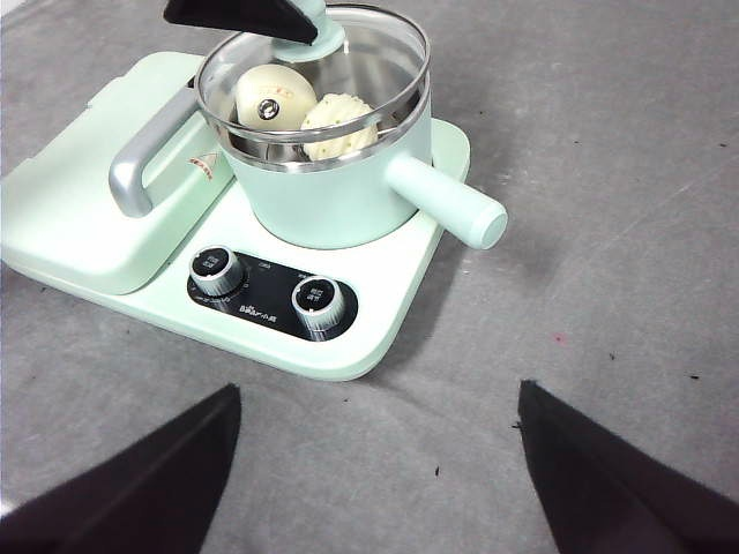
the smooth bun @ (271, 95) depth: 37.2 cm
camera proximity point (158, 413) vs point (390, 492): point (390, 492)
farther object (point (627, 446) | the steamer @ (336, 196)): the steamer @ (336, 196)
